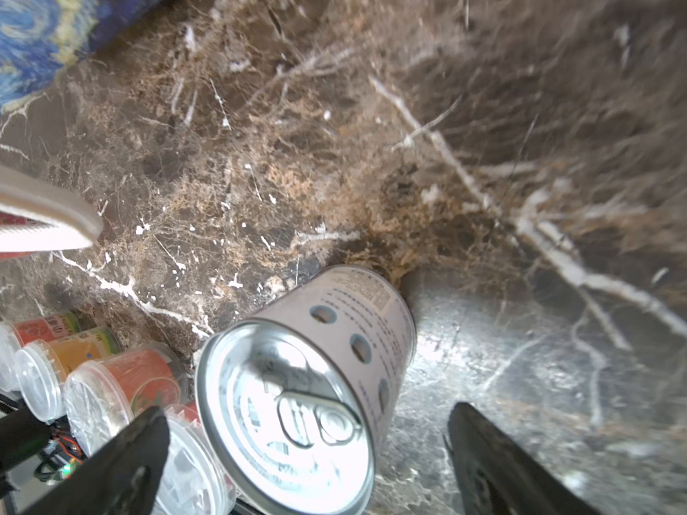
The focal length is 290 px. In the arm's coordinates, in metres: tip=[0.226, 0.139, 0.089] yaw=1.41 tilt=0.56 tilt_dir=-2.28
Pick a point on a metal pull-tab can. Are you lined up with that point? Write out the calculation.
Metal pull-tab can: at (298, 383)
Where the gripper would land: (311, 417)
Offset right in the image ≈ -0.006 m
Offset up in the image ≈ 0.010 m
Image right, in the arm's axes = (cos(yaw), sin(yaw)) = (cos(1.41), sin(1.41)) = (0.160, 0.987)
Image up, in the arm's axes = (-sin(yaw), cos(yaw)) = (-0.987, 0.160)
Move = offset right * image right + offset up * image up = -0.006 * (0.160, 0.987) + 0.010 * (-0.987, 0.160) = (-0.011, -0.004) m
Target = tip + move = (0.226, 0.139) + (-0.011, -0.004) = (0.215, 0.135) m
Distance to move = sqrt((-0.011)^2 + (-0.004)^2) = 0.012 m
Lined up (within 0.02 m)? 0.012 < 0.02, so yes
